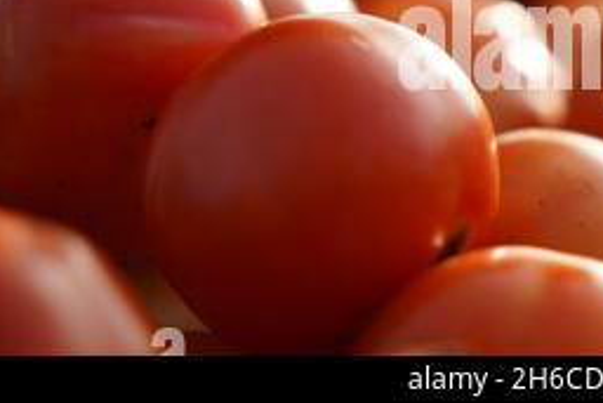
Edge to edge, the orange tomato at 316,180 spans 6.0 centimeters.
